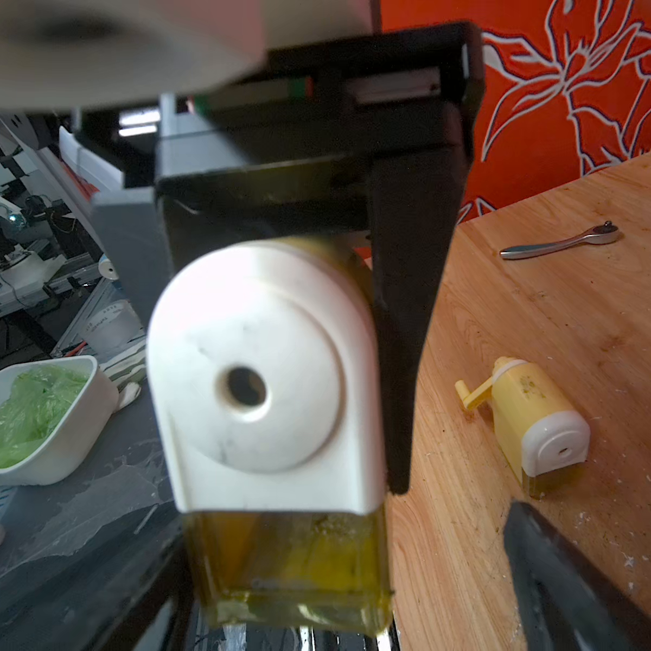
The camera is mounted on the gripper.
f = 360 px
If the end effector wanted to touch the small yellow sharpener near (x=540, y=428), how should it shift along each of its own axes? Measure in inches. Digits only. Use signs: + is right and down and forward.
(5.1, 3.6, 5.3)
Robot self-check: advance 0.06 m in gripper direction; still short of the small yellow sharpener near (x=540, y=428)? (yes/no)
Yes.
